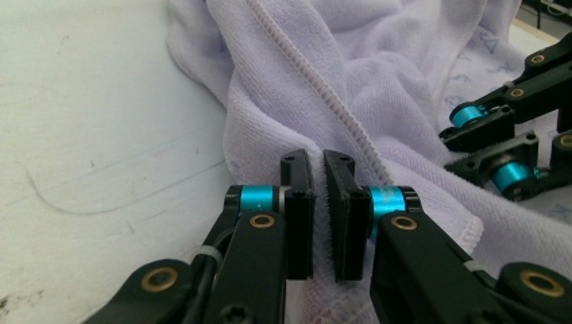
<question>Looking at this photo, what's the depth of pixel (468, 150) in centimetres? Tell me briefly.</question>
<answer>From the viewpoint of this photo, pixel (468, 150) is 15.0 centimetres away.</answer>
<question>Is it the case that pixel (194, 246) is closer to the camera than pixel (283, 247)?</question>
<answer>No</answer>
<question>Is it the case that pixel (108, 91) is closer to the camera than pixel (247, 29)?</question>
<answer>No</answer>
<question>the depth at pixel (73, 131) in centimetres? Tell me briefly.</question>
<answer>The distance from the camera to pixel (73, 131) is 14.3 centimetres.</answer>
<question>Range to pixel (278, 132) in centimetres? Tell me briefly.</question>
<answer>Pixel (278, 132) lies at roughly 10.4 centimetres from the camera.</answer>
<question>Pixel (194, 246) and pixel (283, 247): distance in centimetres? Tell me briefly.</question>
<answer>The distance of pixel (194, 246) from pixel (283, 247) is about 6.9 centimetres.</answer>
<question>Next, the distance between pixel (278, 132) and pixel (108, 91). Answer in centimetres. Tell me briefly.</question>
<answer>The direct distance between pixel (278, 132) and pixel (108, 91) works out to 11.8 centimetres.</answer>
